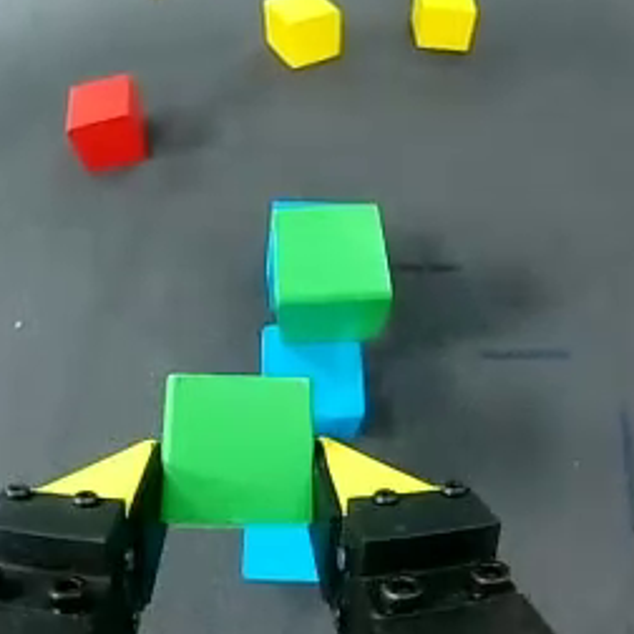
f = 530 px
The distance from the camera to the red cube at 106,134 is 228 mm.
distance from the red cube at 106,134 to the green cube at 235,436 is roughly 170 mm
The width of the green cube at 235,436 is 29 mm.
The distance from the camera to the yellow cube at 303,21 is 249 mm.
